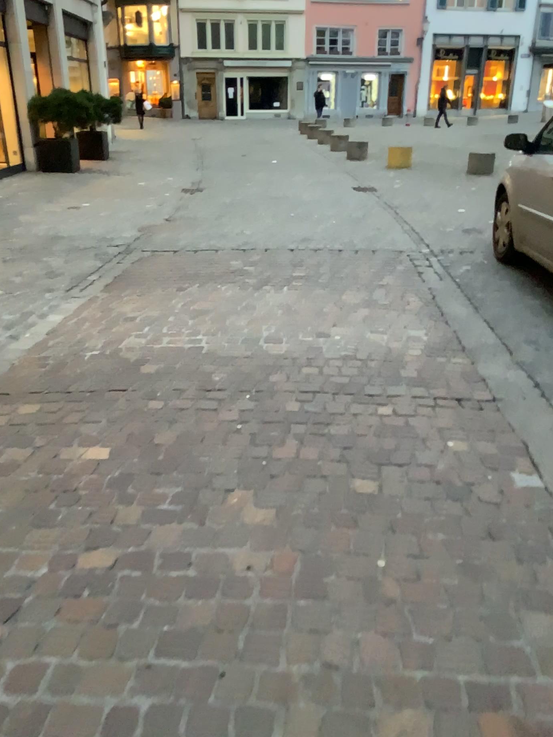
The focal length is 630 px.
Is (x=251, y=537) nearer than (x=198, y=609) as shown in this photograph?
No

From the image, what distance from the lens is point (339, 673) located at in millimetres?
1567

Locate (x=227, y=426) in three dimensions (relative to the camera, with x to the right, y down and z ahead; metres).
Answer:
(-0.21, 0.25, 2.77)

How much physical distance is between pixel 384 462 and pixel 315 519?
499 mm

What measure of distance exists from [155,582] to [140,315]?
2680mm

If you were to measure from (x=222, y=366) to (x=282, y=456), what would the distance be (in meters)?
1.00

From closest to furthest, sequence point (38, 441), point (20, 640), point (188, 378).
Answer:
1. point (20, 640)
2. point (38, 441)
3. point (188, 378)

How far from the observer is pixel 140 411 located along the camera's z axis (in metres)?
2.91

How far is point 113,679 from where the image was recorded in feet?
5.07

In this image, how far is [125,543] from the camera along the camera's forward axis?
6.64 feet

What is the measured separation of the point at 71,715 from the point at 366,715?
0.67m

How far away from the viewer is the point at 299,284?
16.3 feet

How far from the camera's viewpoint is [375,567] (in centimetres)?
193

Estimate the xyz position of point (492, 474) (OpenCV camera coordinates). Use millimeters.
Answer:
(842, 413, 2474)

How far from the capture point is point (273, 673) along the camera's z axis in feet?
5.14

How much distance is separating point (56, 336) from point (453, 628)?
9.96 ft

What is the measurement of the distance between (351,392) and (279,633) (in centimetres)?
160

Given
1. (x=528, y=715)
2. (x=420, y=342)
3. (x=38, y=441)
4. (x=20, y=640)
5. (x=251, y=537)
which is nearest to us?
(x=528, y=715)

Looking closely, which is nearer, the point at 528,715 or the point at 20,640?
the point at 528,715

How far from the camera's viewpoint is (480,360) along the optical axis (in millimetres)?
3608

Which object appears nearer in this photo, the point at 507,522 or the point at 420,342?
the point at 507,522

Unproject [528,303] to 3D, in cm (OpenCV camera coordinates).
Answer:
(184, -48, 462)

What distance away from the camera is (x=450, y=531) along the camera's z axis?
2118 millimetres
